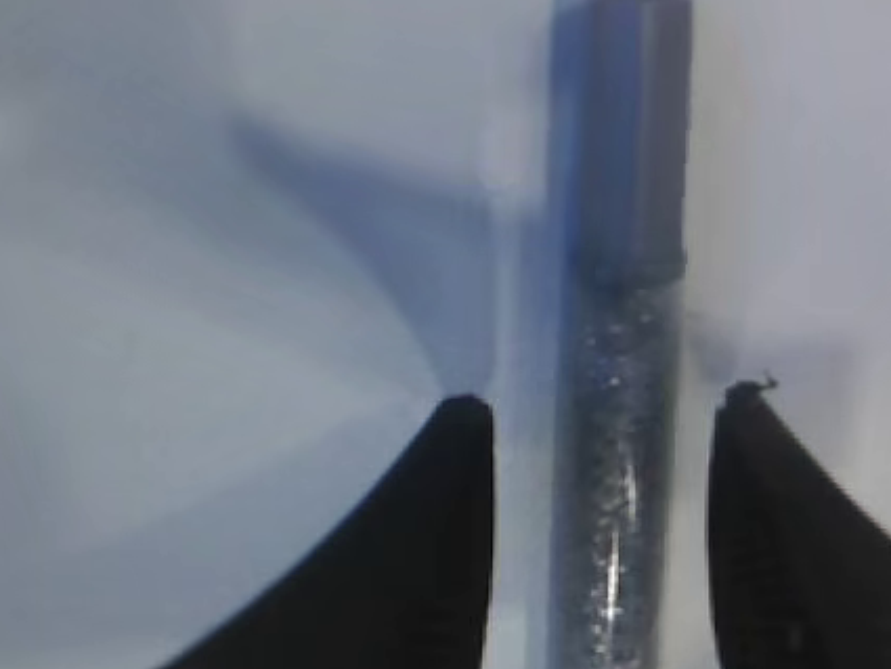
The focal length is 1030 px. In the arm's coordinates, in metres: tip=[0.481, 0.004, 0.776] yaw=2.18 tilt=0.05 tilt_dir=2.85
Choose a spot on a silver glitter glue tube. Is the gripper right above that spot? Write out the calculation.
Silver glitter glue tube: at (623, 254)
Where the gripper would land: (603, 442)
Error right in the image: about 0.002 m
Error up in the image: about 0.025 m
Image right, in the arm's axes = (cos(yaw), sin(yaw)) = (cos(2.18), sin(2.18)) = (-0.572, 0.820)
Image up, in the arm's axes = (-sin(yaw), cos(yaw)) = (-0.820, -0.572)
Move = error right * image right + error up * image up = 0.002 * (-0.572, 0.820) + 0.025 * (-0.820, -0.572) = (-0.022, -0.013) m
New position = tip + move = (0.481, 0.004) + (-0.022, -0.013) = (0.459, -0.009) m
Distance to move = sqrt((-0.022)^2 + (-0.013)^2) = 0.026 m
Lined up (within 0.02 m)? 0.026 >= 0.02, so no
